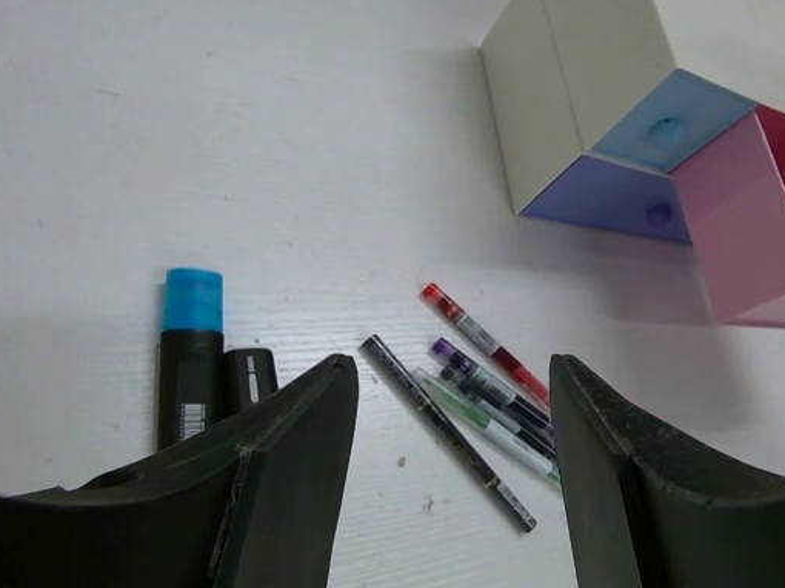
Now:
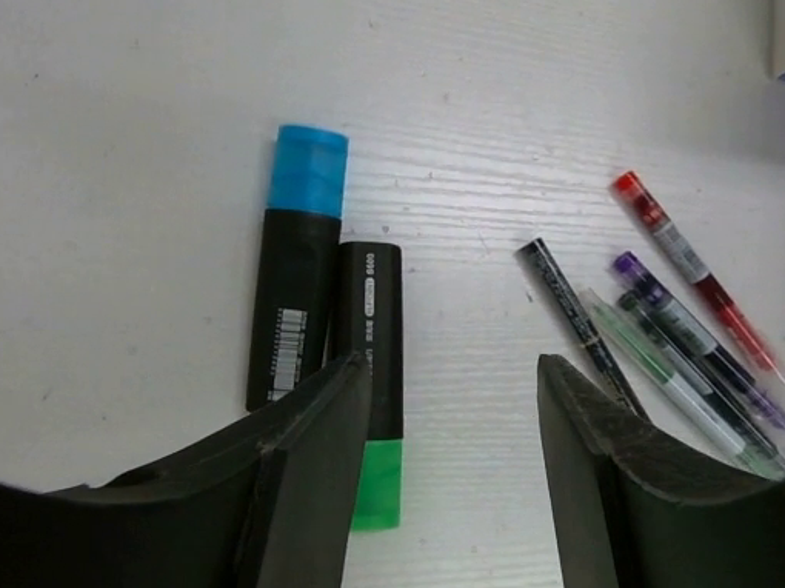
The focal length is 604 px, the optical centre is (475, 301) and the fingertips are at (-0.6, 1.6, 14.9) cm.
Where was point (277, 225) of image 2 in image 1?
[173, 341]
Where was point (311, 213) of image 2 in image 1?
[199, 330]
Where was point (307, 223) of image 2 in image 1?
[197, 338]
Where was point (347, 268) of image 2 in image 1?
[232, 370]
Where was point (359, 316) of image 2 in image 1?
[247, 404]
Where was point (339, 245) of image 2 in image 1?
[223, 354]
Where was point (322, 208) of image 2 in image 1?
[207, 325]
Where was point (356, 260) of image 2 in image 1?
[239, 362]
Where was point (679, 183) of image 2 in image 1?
[467, 289]
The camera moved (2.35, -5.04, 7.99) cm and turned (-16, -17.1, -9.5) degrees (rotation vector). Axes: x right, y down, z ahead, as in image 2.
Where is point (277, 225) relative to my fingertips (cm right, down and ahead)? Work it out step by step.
Match in image 1: (173, 341)
Lens distortion: small
With the camera's turn undone = (173, 341) rotated by (16, 17.1, 9.5) degrees = (380, 141)
Shift in x = 380 - 277 = 103 px
Pixels from centre = 380 - 475 = -95 px
Depth = (focal length * move right - pixels from centre * move ahead) / shift = (604 * 2.35 - (-95) * 7.99) / 103 = (1419.4 - (-759.05)) / 103 = 2178.45 / 103 = 21.1 cm
Right of the camera = (x - centre x) * depth / focal length = (277 - 475) * 21.1 / 604 = -6.9 cm
Down from the camera = (y - centre y) * depth / focal length = (225 - 301) * 21.1 / 604 = -2.7 cm
From the fingertips = (right, down, depth) - fingertips = (-6.9, -2.7, 21.1) - (-0.6, 1.6, 14.9) = (-6.3, -4.3, 6.2) cm
Between the fingers? no
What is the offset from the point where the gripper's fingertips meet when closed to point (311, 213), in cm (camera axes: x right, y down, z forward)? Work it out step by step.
Match in image 1: (199, 330)
Lens distortion: small
With the camera's turn undone = (199, 330) rotated by (16, 17.1, 9.5) degrees = (403, 133)
Shift in x = 403 - 311 = 92 px
Pixels from centre = 403 - 475 = -72 px
Depth = (focal length * move right - pixels from centre * move ahead) / shift = (604 * 2.35 - (-72) * 7.99) / 92 = (1419.4 - (-575.28)) / 92 = 1994.68 / 92 = 21.7 cm
Right of the camera = (x - centre x) * depth / focal length = (311 - 475) * 21.7 / 604 = -5.9 cm
Down from the camera = (y - centre y) * depth / focal length = (213 - 301) * 21.7 / 604 = -3.2 cm
From the fingertips = (right, down, depth) - fingertips = (-5.9, -3.2, 21.7) - (-0.6, 1.6, 14.9) = (-5.3, -4.8, 6.8) cm
Between the fingers? no
